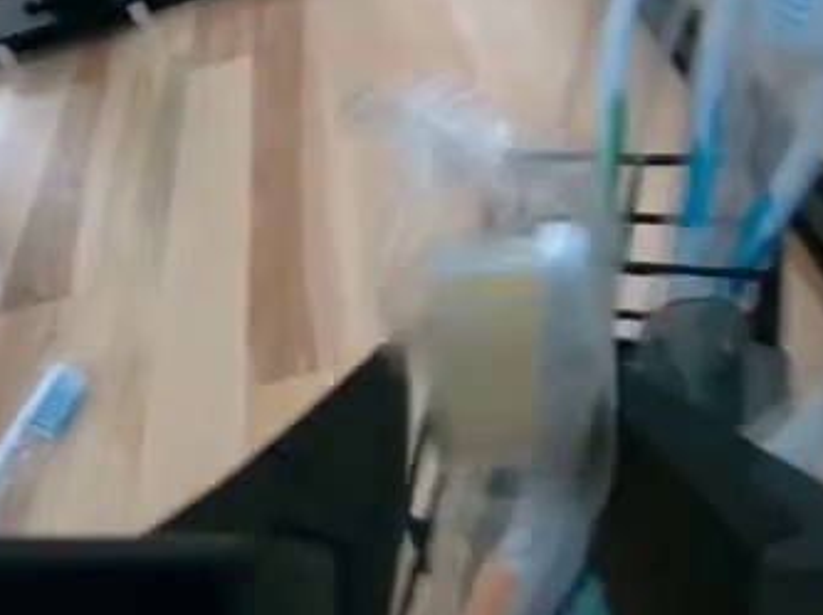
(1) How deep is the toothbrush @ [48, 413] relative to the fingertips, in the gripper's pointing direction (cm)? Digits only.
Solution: 18.7
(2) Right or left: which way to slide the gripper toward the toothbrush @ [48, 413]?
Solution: left
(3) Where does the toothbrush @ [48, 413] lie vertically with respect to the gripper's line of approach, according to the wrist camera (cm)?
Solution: 12.7 down
